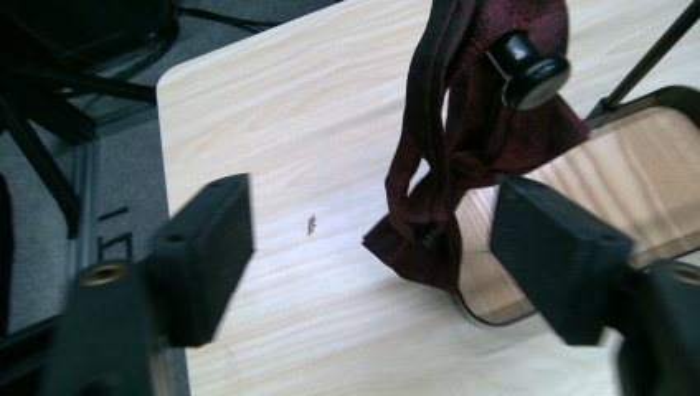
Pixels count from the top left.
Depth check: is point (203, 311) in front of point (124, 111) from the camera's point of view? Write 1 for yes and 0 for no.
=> 1
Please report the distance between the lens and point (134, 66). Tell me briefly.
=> The range from the camera to point (134, 66) is 125.6 cm.
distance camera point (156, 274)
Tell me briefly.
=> From the lens, point (156, 274) is about 7.1 cm away.
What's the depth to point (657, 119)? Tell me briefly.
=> Point (657, 119) appears at a camera distance of 24.5 cm.
